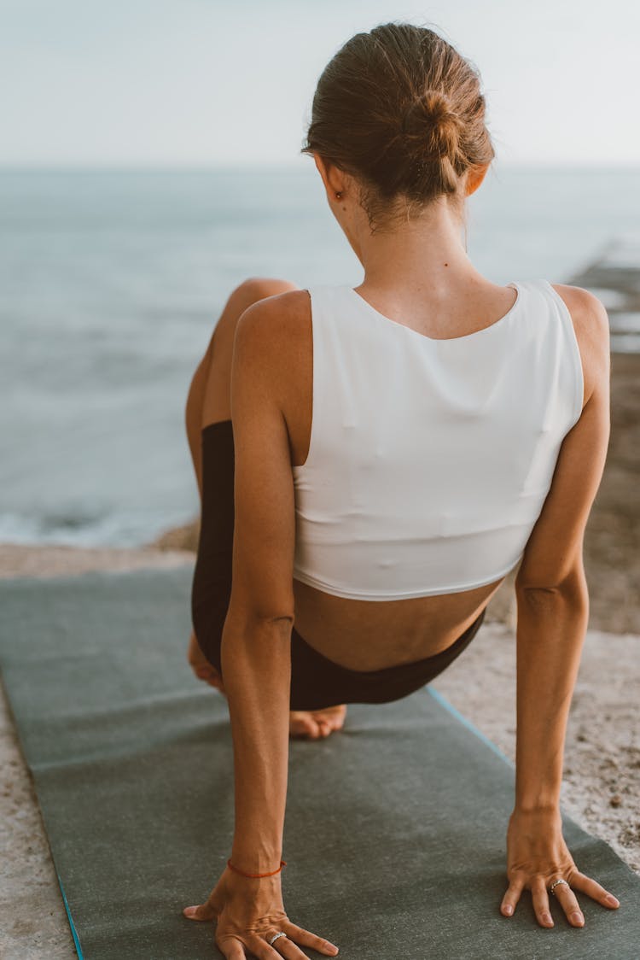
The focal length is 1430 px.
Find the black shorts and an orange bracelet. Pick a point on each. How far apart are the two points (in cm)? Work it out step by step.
Black shorts: at (303, 658), depth ≈ 164.1 cm
Orange bracelet: at (256, 875), depth ≈ 147.4 cm
Difference in the image plane ≈ 20.7 cm
Depth difference = 164.1 - 147.4 = 16.7 cm
Straight-line distance = sqrt(difference in the image plane^2 + depth difference^2) = sqrt(20.7^2 + 16.7^2) = 26.6 cm
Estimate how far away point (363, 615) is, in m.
1.560
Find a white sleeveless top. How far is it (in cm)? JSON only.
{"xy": [431, 443], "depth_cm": 142.0}
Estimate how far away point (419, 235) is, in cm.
141.1
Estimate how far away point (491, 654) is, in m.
2.364
